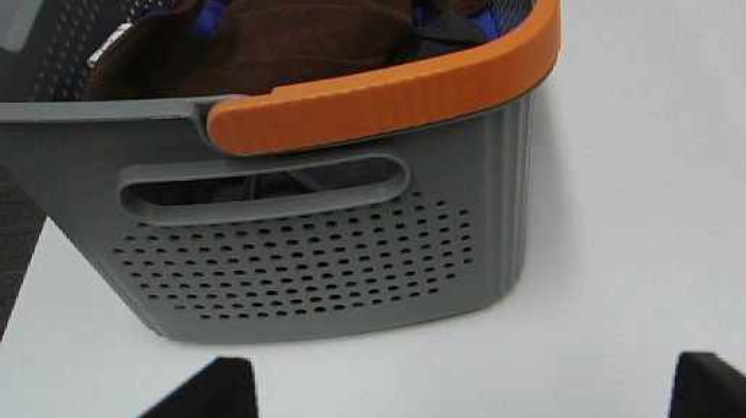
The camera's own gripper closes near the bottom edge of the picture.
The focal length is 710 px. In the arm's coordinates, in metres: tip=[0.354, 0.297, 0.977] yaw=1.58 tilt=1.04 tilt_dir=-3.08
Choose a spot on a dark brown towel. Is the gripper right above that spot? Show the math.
Dark brown towel: pixel (297, 28)
Where the gripper would land: below the image
Error right in the image ≈ -0.100 m
Error up in the image ≈ 0.286 m
Image right, in the arm's axes = (cos(yaw), sin(yaw)) = (cos(1.58), sin(1.58)) = (-0.009, 1.000)
Image up, in the arm's axes = (-sin(yaw), cos(yaw)) = (-1.000, -0.009)
Move = error right × image right + error up × image up = -0.100 × (-0.009, 1.000) + 0.286 × (-1.000, -0.009) = (-0.285, -0.103) m
Goal = tip + move = (0.354, 0.297) + (-0.285, -0.103) = (0.069, 0.194) m
Distance to move = √((-0.285)² + (-0.103)²) = 0.303 m
Lined up (within 0.02 m)? 0.303 ≥ 0.02, so no
